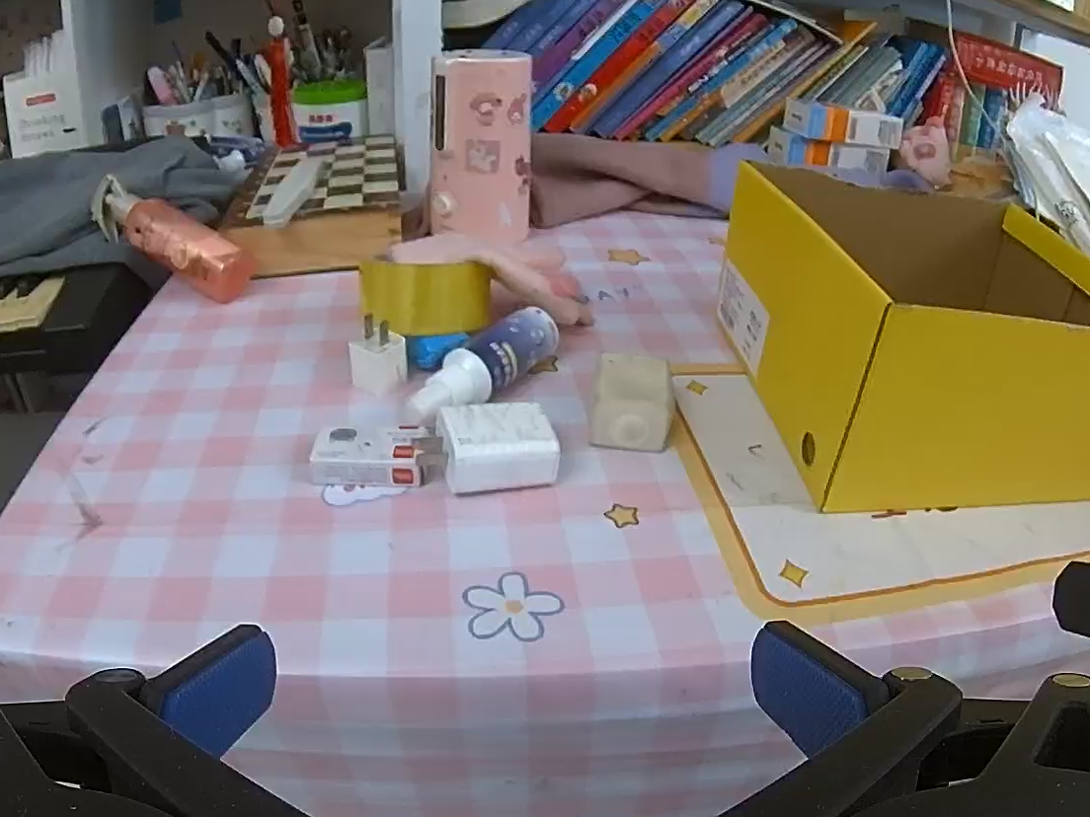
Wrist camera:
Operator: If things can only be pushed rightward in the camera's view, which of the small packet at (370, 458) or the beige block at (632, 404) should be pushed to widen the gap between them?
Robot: the beige block
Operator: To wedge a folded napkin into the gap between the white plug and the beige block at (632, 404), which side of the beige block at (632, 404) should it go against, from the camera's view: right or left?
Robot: left
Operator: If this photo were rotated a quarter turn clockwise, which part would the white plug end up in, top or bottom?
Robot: top
